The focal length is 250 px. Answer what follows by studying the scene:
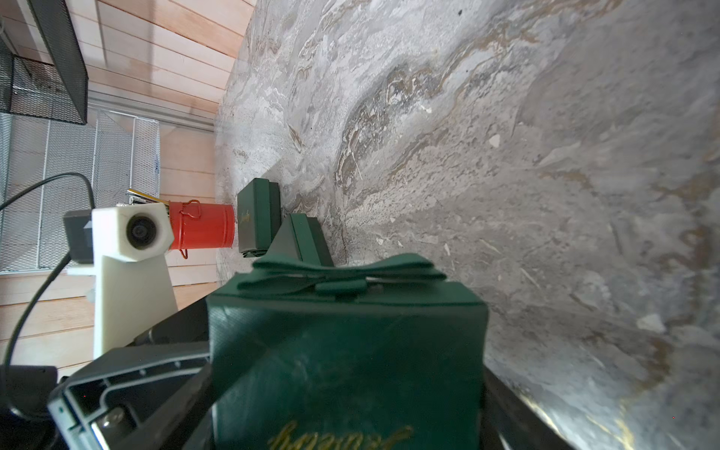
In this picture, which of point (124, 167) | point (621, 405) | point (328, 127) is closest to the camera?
point (621, 405)

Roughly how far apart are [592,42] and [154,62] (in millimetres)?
753

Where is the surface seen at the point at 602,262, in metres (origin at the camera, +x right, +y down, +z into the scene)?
(0.101, 0.015, 0.098)

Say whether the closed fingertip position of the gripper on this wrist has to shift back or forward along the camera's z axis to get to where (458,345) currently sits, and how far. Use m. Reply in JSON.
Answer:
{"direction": "back", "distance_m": 0.022}

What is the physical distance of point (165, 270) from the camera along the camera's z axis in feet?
0.538

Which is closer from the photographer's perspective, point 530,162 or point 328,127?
point 530,162

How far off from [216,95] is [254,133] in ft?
1.132

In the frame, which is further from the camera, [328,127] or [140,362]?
[328,127]

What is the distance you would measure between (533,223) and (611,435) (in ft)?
0.259

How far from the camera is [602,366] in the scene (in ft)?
0.320

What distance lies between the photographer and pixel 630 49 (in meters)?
0.093

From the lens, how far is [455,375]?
74 millimetres

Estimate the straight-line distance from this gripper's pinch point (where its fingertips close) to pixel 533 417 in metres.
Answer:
0.057

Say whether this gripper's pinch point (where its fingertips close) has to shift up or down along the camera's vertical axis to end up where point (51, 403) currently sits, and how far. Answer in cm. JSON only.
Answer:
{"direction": "down", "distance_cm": 2.6}

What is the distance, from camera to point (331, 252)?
0.247 meters

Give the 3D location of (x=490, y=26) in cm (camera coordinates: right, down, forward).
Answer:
(7.6, -9.6, 13.2)

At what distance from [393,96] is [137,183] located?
657mm

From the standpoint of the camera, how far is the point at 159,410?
0.219 feet

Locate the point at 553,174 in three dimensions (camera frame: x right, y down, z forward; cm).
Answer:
(9.2, -1.9, 11.1)

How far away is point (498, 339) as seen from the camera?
0.127 meters

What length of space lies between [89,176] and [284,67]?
0.512 metres

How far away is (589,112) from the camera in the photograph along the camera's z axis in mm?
102

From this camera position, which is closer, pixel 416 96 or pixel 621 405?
pixel 621 405

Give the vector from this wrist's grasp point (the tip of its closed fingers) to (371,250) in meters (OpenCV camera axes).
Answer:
(0.020, -0.029, 0.106)

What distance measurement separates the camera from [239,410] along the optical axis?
0.077 m

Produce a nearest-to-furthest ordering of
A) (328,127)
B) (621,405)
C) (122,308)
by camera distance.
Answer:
(621,405), (122,308), (328,127)

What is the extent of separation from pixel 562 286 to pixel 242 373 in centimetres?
12.9
